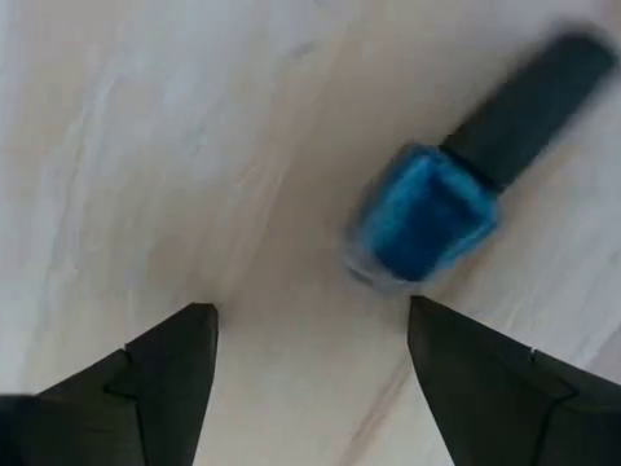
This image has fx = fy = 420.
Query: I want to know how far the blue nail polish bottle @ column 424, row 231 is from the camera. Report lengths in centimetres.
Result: 9.4 cm
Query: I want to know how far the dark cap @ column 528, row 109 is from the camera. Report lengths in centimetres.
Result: 9.2 cm
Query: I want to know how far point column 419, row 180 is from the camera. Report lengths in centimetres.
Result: 9.1 cm
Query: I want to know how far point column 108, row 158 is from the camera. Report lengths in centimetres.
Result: 8.9 cm
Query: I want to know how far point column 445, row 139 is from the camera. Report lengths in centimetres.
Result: 9.3 cm
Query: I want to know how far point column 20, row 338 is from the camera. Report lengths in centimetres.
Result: 10.1 cm
